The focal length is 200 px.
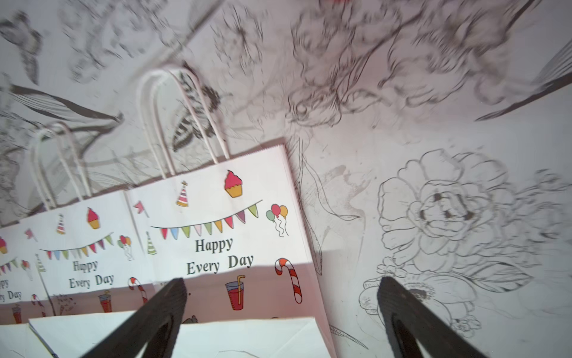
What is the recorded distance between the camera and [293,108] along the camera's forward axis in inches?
7.73

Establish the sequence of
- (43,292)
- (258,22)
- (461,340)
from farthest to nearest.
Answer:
(43,292), (258,22), (461,340)

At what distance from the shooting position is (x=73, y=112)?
9.92 inches

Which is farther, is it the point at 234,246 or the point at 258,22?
the point at 234,246

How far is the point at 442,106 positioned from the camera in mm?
170

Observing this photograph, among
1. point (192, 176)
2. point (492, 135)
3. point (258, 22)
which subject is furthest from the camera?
point (192, 176)

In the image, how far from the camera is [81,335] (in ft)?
0.907

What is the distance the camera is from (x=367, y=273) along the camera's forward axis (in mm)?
202

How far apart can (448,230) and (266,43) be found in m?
0.231

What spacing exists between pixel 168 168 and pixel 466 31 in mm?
309

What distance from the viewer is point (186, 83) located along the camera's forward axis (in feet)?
0.712

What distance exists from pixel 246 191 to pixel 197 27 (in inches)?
6.58

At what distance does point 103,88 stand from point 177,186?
0.479 ft

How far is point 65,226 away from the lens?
0.911 ft

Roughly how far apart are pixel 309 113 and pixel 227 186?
0.112 metres

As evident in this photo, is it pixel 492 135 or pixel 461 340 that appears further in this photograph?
pixel 492 135

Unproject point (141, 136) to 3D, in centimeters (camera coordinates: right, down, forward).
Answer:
(-17.4, -4.8, 23.8)

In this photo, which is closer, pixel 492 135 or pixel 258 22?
pixel 492 135

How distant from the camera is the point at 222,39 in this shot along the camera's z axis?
0.662 ft

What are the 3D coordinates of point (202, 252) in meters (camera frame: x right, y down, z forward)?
(-0.101, 0.082, 0.242)

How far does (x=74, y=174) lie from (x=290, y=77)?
0.314 metres

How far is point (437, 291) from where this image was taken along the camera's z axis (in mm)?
191

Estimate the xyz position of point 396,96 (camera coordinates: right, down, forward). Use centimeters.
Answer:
(9.5, -6.7, 17.6)
